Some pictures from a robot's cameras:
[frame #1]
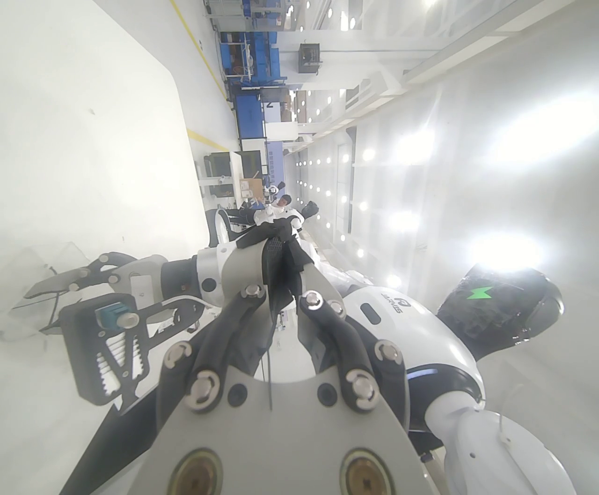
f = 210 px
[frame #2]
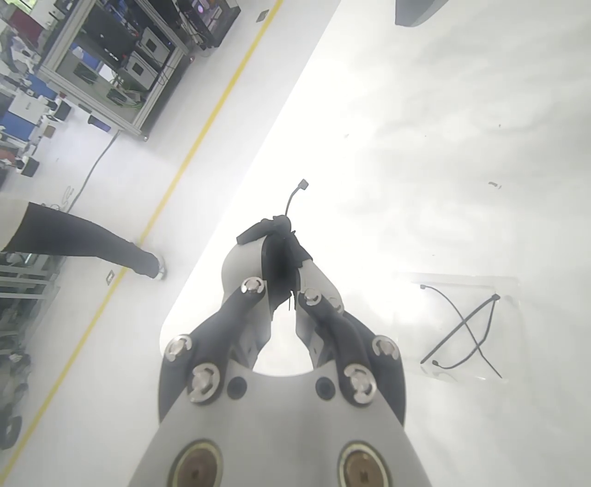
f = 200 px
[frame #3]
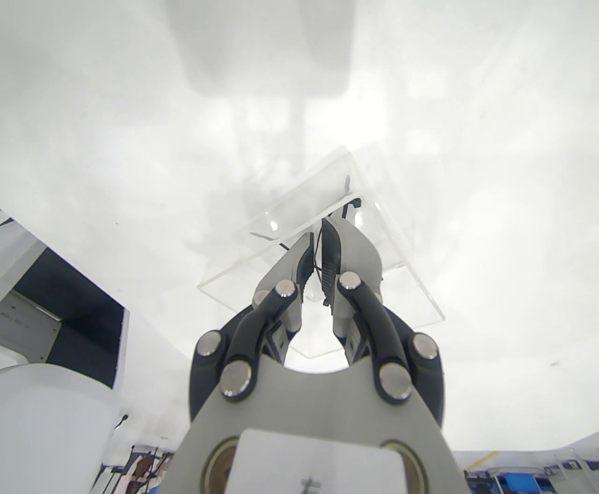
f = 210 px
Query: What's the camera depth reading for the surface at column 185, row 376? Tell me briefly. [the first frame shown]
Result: Somewhere near 0.07 meters.
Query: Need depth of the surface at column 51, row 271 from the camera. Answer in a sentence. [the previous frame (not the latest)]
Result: It's 2.76 meters away.
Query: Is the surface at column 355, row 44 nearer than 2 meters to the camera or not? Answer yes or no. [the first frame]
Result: no
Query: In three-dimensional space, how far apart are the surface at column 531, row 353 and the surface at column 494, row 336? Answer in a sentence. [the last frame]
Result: They're about 0.06 meters apart.
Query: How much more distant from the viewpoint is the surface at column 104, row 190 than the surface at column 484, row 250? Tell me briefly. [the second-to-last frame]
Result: Estimated 2.58 meters.
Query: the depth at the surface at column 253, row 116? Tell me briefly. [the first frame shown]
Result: 5.39 meters from the camera.
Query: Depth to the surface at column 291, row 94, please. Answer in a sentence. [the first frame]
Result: It's about 5.70 meters away.
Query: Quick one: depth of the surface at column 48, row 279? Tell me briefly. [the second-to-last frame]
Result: Maybe 2.74 meters.
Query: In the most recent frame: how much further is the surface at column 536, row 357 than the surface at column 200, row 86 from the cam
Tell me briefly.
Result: 0.13 meters, approximately.
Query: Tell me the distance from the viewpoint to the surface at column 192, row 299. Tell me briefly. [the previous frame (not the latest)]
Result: Somewhere near 0.43 meters.
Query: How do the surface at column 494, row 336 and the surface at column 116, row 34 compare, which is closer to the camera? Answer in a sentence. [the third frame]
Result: The nearer one is the surface at column 116, row 34.
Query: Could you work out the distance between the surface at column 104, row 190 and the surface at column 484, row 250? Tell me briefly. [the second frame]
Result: Looks like 3.76 meters.
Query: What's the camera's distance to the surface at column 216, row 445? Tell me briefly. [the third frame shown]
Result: 0.05 meters or so.
